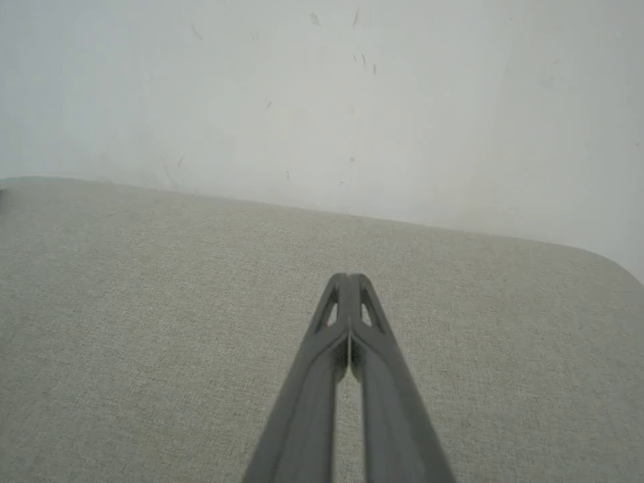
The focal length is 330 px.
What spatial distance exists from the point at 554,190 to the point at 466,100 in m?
0.230

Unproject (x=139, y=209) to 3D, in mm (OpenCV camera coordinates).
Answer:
(-255, -45, 484)

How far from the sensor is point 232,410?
0.785 feet

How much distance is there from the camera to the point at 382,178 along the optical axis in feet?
2.022

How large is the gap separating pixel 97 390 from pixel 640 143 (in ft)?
2.495

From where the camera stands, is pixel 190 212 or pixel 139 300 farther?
pixel 190 212

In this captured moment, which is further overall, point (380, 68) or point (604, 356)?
point (380, 68)

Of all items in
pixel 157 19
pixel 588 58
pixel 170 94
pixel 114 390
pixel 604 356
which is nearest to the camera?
pixel 114 390

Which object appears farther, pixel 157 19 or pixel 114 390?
pixel 157 19

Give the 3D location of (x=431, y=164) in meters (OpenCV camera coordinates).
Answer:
(0.197, -0.138, 0.578)

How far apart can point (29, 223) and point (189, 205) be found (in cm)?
19.4

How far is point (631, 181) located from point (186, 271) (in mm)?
699

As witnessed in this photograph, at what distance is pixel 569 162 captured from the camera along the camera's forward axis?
1.695 ft

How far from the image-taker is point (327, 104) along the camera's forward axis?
566mm

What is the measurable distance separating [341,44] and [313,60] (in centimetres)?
5.1

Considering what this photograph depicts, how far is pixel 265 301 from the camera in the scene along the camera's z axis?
1.062 ft

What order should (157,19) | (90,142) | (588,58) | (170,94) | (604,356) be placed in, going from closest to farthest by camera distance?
(604,356) → (588,58) → (157,19) → (170,94) → (90,142)

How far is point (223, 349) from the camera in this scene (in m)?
0.277

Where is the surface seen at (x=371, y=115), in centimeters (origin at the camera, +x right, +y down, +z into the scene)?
(8.5, -21.5, 55.8)

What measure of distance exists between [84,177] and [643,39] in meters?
1.069

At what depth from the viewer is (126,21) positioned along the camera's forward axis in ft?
1.871

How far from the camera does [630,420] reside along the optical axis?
0.765 ft

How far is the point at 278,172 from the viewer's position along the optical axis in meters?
0.661
